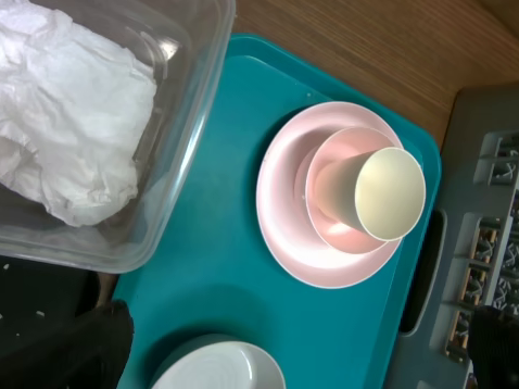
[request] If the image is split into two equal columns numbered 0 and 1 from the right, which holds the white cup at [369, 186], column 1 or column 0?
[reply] Column 0
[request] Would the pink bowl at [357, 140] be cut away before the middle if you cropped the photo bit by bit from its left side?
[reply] No
